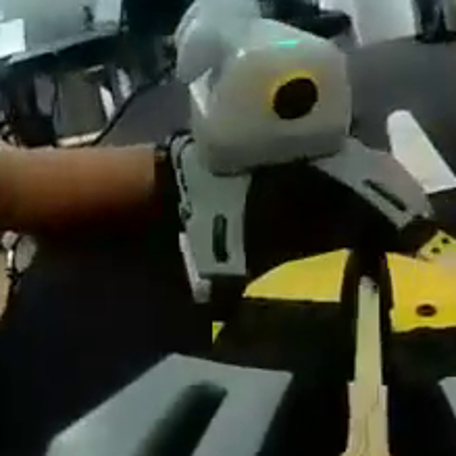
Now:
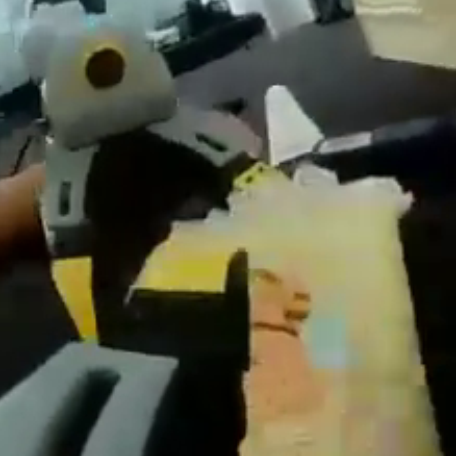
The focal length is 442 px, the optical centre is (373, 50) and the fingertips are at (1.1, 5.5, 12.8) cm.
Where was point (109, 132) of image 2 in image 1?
[268, 160]
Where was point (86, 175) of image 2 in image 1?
[243, 208]
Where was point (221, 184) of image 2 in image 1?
[395, 242]
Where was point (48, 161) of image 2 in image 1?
[186, 172]
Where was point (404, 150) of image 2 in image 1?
out of view
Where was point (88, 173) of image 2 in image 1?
[244, 206]
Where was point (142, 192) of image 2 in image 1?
[288, 228]
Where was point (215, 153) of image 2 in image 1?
[392, 208]
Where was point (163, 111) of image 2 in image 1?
[330, 145]
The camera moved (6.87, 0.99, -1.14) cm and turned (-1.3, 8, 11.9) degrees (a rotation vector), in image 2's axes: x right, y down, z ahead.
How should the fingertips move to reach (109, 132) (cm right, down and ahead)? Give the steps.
Same point in image 1: (268, 160)
Lens distortion: too large to triangulate
Depth by eye: about 20.5 cm
Right of the camera: about -14.3 cm
Down from the camera: about 4.4 cm
From the fingertips = (right, down, depth) - fingertips = (-14.3, 4.4, 20.5) - (1.1, 5.5, 12.8) = (-15.4, -1.1, 7.7) cm
Between the fingers? no
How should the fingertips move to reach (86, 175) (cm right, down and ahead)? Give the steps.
Same point in image 1: (243, 208)
Lens distortion: too large to triangulate
Depth by eye: about 18.2 cm
Right of the camera: about -14.5 cm
Down from the camera: about 6.4 cm
From the fingertips = (right, down, depth) - fingertips = (-14.5, 6.4, 18.2) - (1.1, 5.5, 12.8) = (-15.6, 0.9, 5.4) cm
Between the fingers? no
